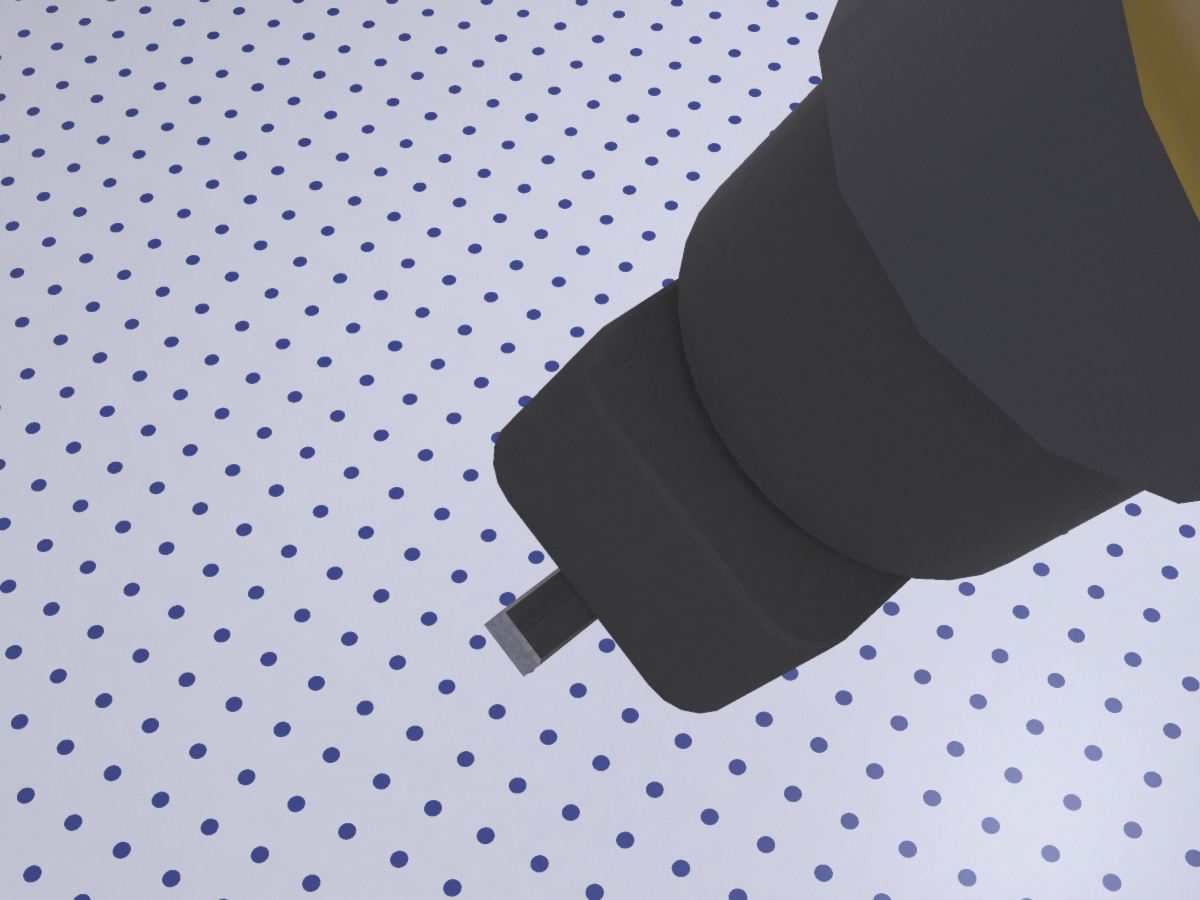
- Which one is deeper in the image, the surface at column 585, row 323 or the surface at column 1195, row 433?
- the surface at column 585, row 323
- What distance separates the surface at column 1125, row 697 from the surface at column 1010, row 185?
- 1.56 m
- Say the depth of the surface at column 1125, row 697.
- 1.63 m
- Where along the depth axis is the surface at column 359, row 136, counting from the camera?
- 2.13 m
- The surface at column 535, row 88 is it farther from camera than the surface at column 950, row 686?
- yep
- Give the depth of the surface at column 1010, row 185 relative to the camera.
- 0.16 m
